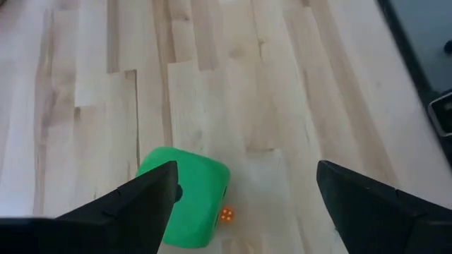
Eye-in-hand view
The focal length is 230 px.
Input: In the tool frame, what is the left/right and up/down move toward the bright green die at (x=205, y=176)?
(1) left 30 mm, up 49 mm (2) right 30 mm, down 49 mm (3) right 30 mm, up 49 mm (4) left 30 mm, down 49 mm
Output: 4
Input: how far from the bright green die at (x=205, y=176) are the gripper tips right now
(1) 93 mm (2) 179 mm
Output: 1
